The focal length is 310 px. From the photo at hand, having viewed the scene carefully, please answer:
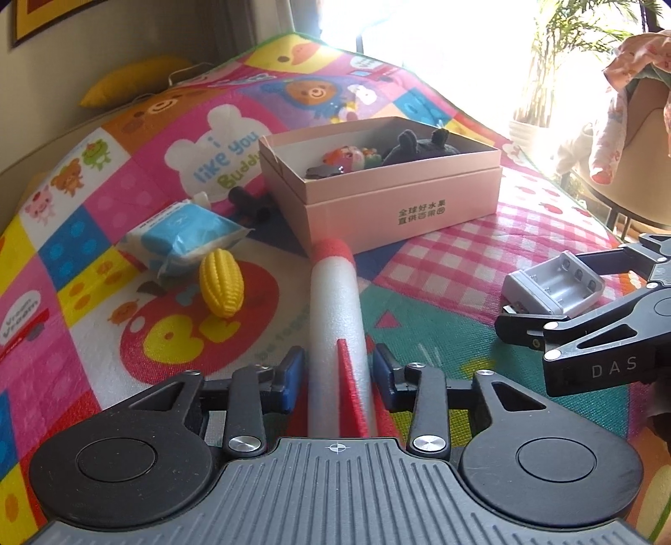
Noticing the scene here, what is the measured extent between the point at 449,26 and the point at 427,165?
2.196 meters

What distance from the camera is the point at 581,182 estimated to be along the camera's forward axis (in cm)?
76.3

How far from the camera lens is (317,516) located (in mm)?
41

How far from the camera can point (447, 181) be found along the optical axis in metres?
0.241

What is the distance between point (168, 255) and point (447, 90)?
2.334m

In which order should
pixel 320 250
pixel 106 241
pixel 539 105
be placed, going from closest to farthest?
pixel 320 250 < pixel 106 241 < pixel 539 105

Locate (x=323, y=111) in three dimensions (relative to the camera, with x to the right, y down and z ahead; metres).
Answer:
(-0.019, -0.258, 0.442)

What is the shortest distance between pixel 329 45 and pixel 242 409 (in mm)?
777

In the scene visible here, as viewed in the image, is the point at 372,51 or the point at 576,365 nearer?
the point at 576,365

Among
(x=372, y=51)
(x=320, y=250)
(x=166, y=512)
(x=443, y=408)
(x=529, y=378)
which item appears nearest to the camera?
(x=166, y=512)

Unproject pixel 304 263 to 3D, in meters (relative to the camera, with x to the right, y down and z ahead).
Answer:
(-0.025, -0.011, 0.248)

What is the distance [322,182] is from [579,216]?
0.311 m

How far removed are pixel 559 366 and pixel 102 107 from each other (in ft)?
3.858

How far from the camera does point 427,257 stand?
0.239 m

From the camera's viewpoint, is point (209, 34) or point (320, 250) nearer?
point (320, 250)

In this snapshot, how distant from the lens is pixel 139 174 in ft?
1.145

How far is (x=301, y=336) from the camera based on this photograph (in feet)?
0.618

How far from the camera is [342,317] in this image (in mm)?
149

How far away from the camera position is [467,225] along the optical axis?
0.275 m

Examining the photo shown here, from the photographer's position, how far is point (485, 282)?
0.210 metres

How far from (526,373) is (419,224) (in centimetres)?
15.2

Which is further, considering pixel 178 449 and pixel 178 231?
pixel 178 231

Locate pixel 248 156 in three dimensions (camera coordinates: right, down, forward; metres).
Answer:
(-0.119, -0.165, 0.397)
